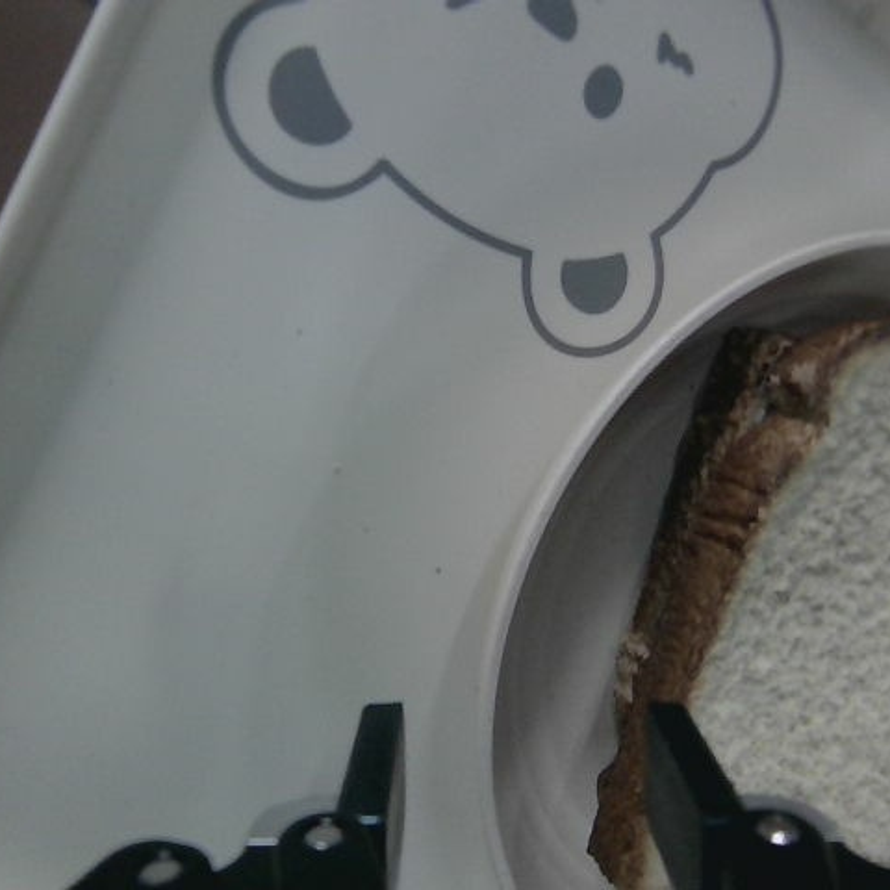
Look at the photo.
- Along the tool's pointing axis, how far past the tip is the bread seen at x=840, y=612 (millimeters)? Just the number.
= 26
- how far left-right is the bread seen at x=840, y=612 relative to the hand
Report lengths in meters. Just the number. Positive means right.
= +0.069
